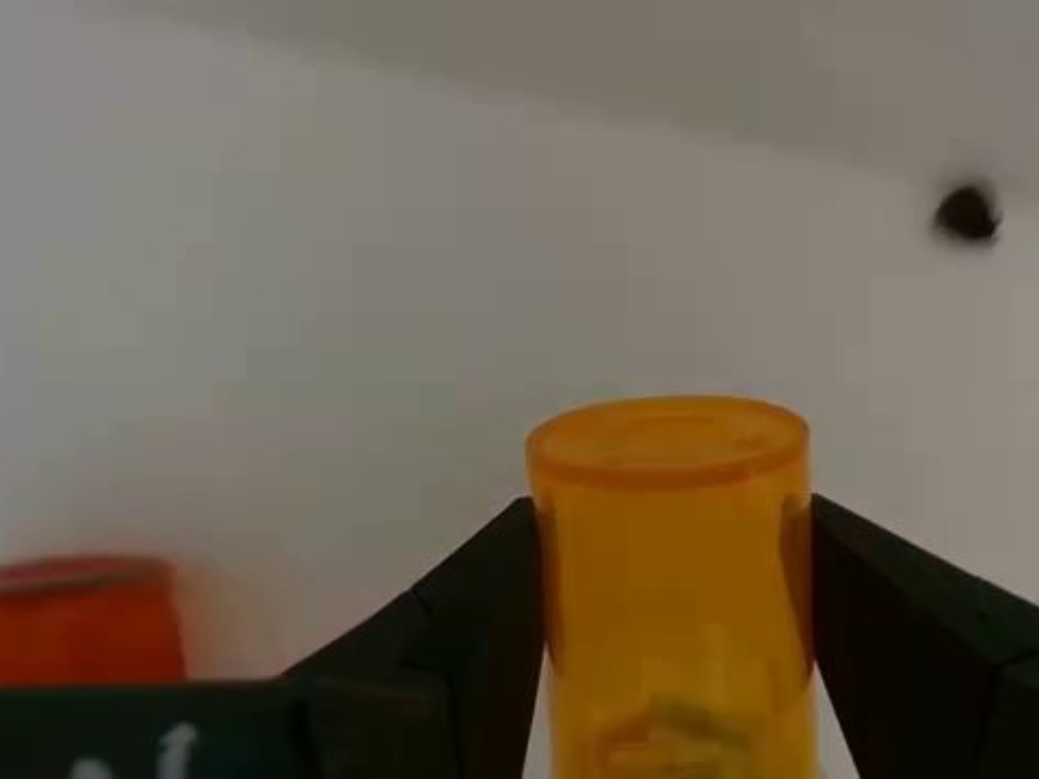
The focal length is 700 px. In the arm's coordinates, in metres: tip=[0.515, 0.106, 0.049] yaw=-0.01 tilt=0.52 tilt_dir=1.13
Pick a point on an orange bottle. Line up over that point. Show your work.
Orange bottle: at (672, 565)
Spot straight below the gripper: (663, 518)
Offset right in the picture ≈ -0.007 m
Offset up in the picture ≈ -0.005 m
Picture right, in the arm's axes = (cos(yaw), sin(yaw)) = (cos(-0.01), sin(-0.01)) = (1.000, -0.010)
Picture up, in the arm's axes = (-sin(yaw), cos(yaw)) = (0.010, 1.000)
Move = offset right · picture right + offset up · picture up = -0.007 · (1.000, -0.010) + (-0.005) · (0.010, 1.000) = (-0.007, -0.005) m
Target = tip + move = (0.515, 0.106) + (-0.007, -0.005) = (0.508, 0.101) m
Distance to move = √((-0.007)² + (-0.005)²) = 0.009 m
Lined up already (within 0.02 m)? 0.009 < 0.02, so yes
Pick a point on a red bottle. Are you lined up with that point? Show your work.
Red bottle: at (42, 617)
Spot straight below the gripper: (663, 518)
Offset right in the picture ≈ -0.098 m
Offset up in the picture ≈ -0.017 m
Picture right, in the arm's axes = (cos(yaw), sin(yaw)) = (cos(-0.01), sin(-0.01)) = (1.000, -0.010)
Picture up, in the arm's axes = (-sin(yaw), cos(yaw)) = (0.010, 1.000)
Move = offset right · picture right + offset up · picture up = -0.098 · (1.000, -0.010) + (-0.017) · (0.010, 1.000) = (-0.098, -0.016) m
Target = tip + move = (0.515, 0.106) + (-0.098, -0.016) = (0.417, 0.090) m
Distance to move = √((-0.098)² + (-0.016)²) = 0.099 m
Lined up (within 0.02 m)? 0.099 ≥ 0.02, so no
